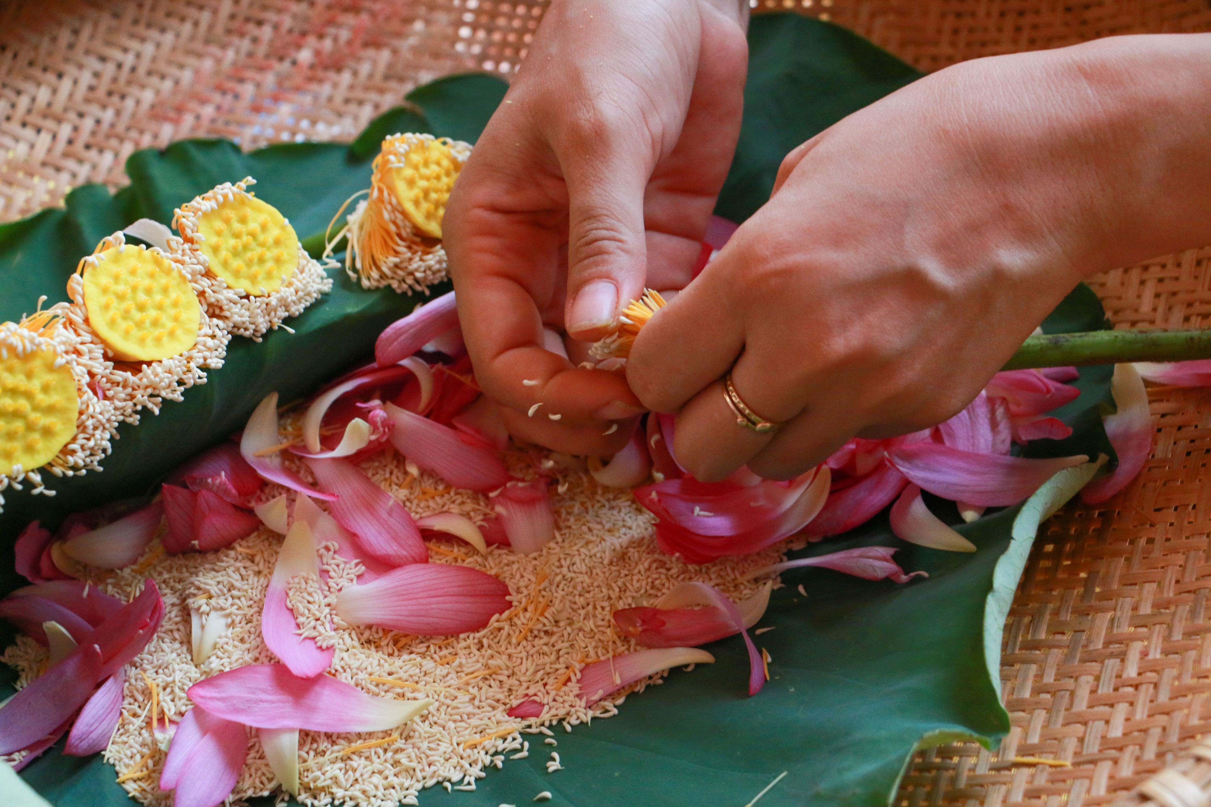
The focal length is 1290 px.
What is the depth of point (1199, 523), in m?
0.30
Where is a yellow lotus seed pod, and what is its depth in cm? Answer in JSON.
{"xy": [141, 301], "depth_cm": 30.5}
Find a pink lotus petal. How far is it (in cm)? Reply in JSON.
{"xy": [299, 701], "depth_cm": 29.5}
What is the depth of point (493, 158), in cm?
31.9
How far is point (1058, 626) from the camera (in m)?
0.30
